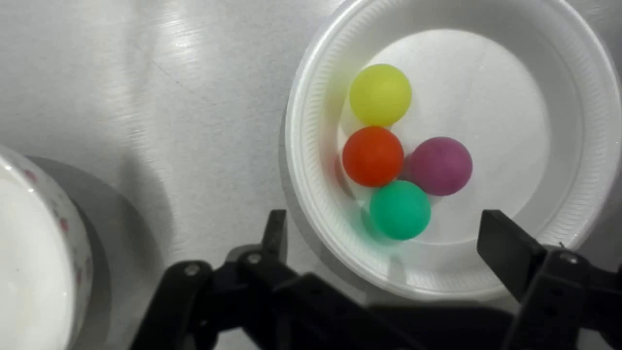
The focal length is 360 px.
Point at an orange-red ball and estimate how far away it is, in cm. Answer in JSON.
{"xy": [372, 156], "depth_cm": 21.4}
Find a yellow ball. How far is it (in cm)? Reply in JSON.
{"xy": [381, 91], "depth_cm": 22.5}
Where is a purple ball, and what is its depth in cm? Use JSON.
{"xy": [441, 162], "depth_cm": 21.7}
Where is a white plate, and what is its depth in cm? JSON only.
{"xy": [504, 61], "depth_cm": 24.8}
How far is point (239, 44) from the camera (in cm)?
24.3
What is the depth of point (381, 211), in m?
0.221
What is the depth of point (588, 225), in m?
0.236
